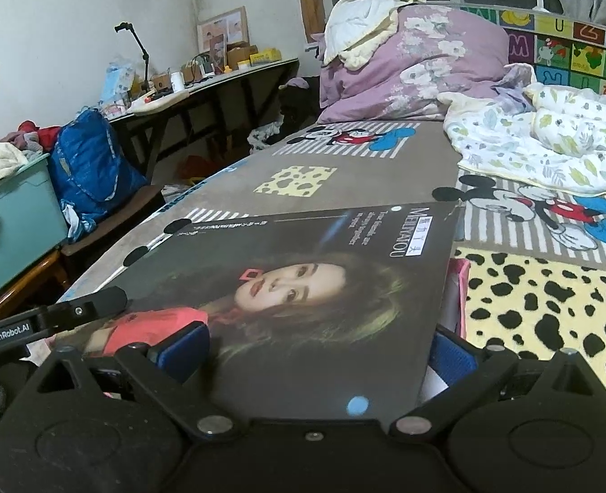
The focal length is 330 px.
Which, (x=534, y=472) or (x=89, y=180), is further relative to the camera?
(x=89, y=180)

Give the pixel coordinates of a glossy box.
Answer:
(304,291)

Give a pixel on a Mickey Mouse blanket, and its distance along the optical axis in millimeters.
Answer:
(551, 318), 286 millimeters

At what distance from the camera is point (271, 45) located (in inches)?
63.72

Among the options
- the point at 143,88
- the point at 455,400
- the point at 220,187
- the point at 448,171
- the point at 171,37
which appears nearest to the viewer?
the point at 455,400

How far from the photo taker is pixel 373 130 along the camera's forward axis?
2.998 ft

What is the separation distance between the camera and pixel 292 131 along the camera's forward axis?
4.831 feet

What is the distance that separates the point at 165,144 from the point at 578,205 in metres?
1.880

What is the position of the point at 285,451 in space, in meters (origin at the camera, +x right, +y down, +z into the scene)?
(-0.003, 0.036, 0.050)

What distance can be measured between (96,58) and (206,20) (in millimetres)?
784

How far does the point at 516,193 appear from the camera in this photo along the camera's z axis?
510 mm

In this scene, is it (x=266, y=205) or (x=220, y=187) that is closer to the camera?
(x=266, y=205)

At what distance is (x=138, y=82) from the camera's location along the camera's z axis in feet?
4.447

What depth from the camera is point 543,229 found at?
0.411 meters

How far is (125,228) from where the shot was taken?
1039 millimetres

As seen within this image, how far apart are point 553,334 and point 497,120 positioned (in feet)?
2.241

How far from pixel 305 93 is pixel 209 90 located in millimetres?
796

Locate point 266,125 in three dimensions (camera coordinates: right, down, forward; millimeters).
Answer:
(-205, -667, 1767)

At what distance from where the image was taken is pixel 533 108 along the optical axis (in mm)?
756
